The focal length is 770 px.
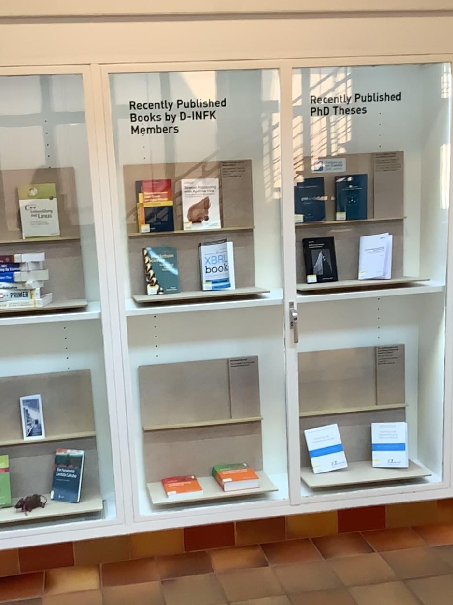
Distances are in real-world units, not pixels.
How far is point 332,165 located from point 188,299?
987mm

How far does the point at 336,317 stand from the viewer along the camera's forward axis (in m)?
3.91

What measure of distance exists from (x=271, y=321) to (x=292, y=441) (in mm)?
605

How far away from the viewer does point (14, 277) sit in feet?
11.5

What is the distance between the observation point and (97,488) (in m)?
3.62

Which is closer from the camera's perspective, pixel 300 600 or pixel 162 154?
pixel 300 600

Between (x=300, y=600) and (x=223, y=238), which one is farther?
(x=223, y=238)

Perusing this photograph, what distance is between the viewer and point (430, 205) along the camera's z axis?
3.78 m

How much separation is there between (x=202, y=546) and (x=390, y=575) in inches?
33.9

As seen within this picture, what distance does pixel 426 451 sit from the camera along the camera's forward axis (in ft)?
13.0

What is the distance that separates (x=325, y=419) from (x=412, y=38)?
1816mm

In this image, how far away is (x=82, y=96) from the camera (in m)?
3.17

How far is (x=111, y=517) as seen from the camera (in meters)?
3.49

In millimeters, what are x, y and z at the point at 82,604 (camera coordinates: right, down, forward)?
(-587, 1232, 3062)

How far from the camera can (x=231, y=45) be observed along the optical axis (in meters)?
3.25

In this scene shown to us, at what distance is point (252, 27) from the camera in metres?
3.25

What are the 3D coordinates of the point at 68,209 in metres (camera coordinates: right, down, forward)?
(-0.72, -0.42, 3.50)

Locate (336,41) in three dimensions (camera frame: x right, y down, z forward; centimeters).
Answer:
(46, -109, 334)

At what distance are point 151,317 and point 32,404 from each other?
2.33ft

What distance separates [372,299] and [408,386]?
529 mm
